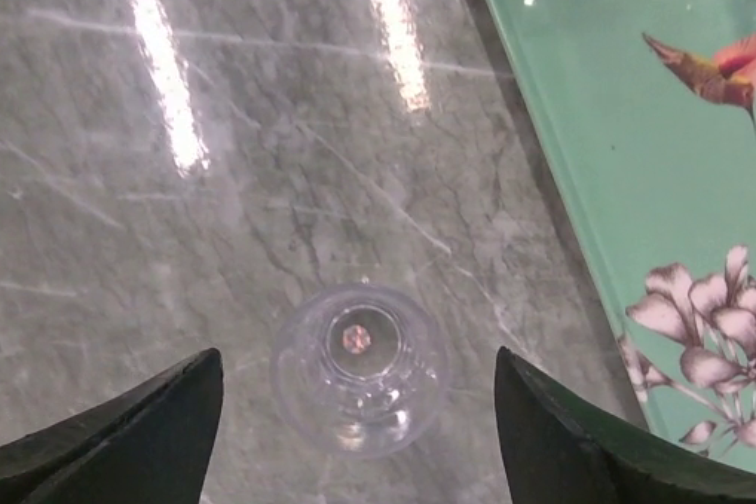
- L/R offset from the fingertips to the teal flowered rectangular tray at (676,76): Right 14.0 cm.
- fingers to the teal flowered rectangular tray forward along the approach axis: 16.3 cm.
